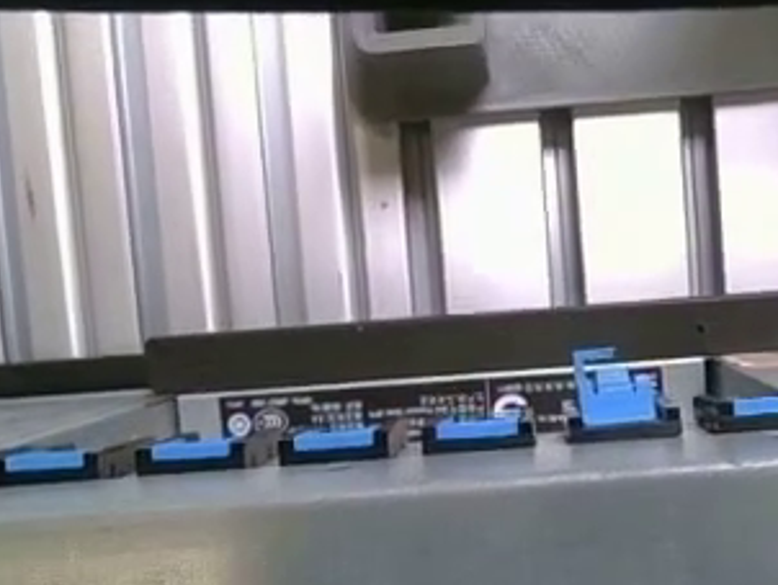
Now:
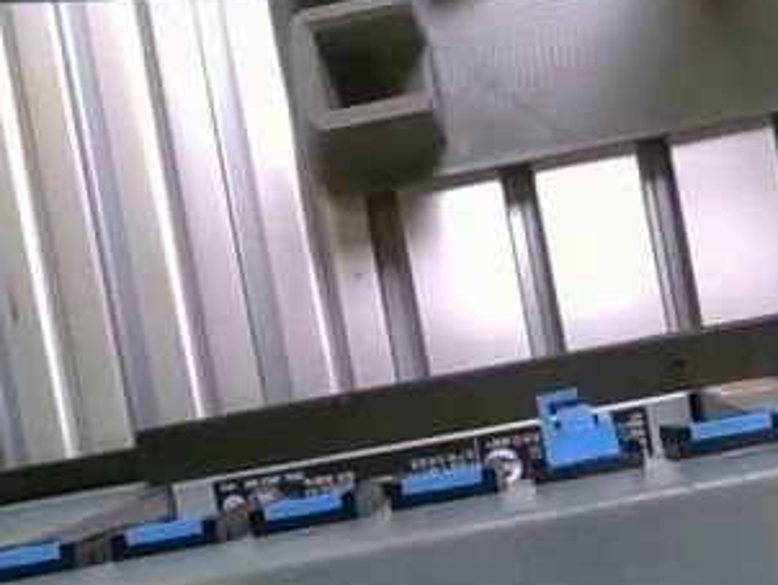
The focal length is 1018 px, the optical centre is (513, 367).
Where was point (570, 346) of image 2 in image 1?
[591, 296]
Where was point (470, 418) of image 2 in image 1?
[485, 360]
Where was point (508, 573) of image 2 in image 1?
[545, 531]
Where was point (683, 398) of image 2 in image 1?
[700, 363]
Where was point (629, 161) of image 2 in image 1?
[671, 117]
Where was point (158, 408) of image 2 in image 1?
[168, 315]
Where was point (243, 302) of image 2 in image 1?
[265, 219]
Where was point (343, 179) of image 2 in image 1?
[379, 104]
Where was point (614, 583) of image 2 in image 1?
[650, 553]
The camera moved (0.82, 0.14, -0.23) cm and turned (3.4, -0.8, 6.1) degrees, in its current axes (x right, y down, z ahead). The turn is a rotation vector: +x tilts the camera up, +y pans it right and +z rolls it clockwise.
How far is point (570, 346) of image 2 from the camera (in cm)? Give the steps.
Match in image 1: (591, 296)
Lens distortion: small
Without the rotation = (591, 296) rotated by (-3.4, 0.8, -6.1) degrees = (600, 348)
Shift in x = 600 - 570 = 30 px
Pixels from centre = 600 - 513 = 87 px
Depth = (focal length * move right - pixels from centre * move ahead) / shift = (1018 * 0.82 - 87 * (-0.23)) / 30 = (834.76 - (-20.01)) / 30 = 854.77 / 30 = 28.5 cm
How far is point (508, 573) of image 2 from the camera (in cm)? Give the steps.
Match in image 1: (545, 531)
Lens distortion: small
Without the rotation = (545, 531) rotated by (-3.4, 0.8, -6.1) degrees = (580, 588)
Shift in x = 580 - 508 = 72 px
Pixels from centre = 580 - 513 = 67 px
Depth = (focal length * move right - pixels from centre * move ahead) / shift = (1018 * 0.82 - 67 * (-0.23)) / 72 = (834.76 - (-15.41)) / 72 = 850.17 / 72 = 11.8 cm
